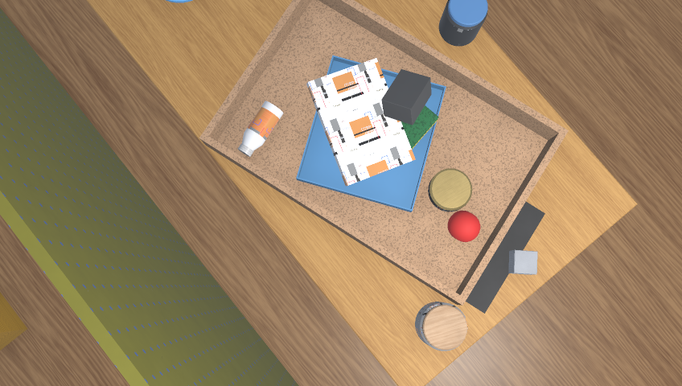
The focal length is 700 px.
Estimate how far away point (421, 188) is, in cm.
142.3
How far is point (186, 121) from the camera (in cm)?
144.2
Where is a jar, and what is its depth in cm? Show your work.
Position in the image: (441, 326)
Opposite edges: (415, 326), (466, 326)
Apparent span = 466 - 415 = 51 px
Real span ≈ 9.6 cm
Depth = focal length × real span / apparent span = 700 × 9.6 / 51 = 131.8 cm
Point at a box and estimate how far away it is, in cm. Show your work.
Position in the image: (406, 96)
Opposite edges: (393, 118), (419, 75)
Apparent span = √((419 - 393)² + (118 - 75)²) = 50 px
Real span ≈ 9.7 cm
Depth = focal length × real span / apparent span = 700 × 9.7 / 50 = 135.8 cm
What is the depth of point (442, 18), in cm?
141.1
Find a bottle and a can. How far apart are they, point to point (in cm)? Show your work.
Bottle: pixel (260, 128), depth ≈ 139.3 cm
Can: pixel (449, 190), depth ≈ 138.8 cm
Gap in the image plane ≈ 39.7 cm
Depth gap = 139.3 - 138.8 = 0.5 cm
Straight-line distance = √(gap in the image plane² + depth gap²) = √(39.7² + 0.5²) = 39.7 cm
